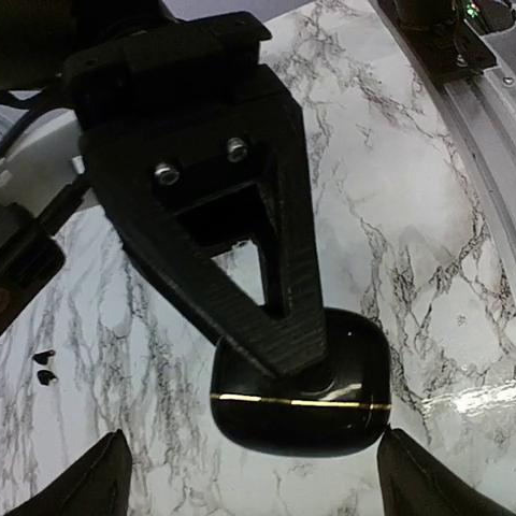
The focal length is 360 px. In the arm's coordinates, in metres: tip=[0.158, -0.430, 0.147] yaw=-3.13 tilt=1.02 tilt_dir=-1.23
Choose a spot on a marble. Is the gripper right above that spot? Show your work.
Marble: at (410, 260)
Going straight down, the gripper lands at: (254, 454)
Error right in the picture ≈ 0.050 m
Error up in the picture ≈ 0.110 m
Picture right, in the arm's axes = (cos(yaw), sin(yaw)) = (cos(-3.13), sin(-3.13)) = (-1.000, -0.012)
Picture up, in the arm's axes = (-sin(yaw), cos(yaw)) = (0.012, -1.000)
Move = error right · picture right + error up · picture up = 0.050 · (-1.000, -0.012) + 0.110 · (0.012, -1.000) = (-0.049, -0.111) m
Target = tip + move = (0.158, -0.430) + (-0.049, -0.111) = (0.109, -0.541) m
Distance to move = √((-0.049)² + (-0.111)²) = 0.121 m
Lined up (within 0.02 m)? 0.121 ≥ 0.02, so no
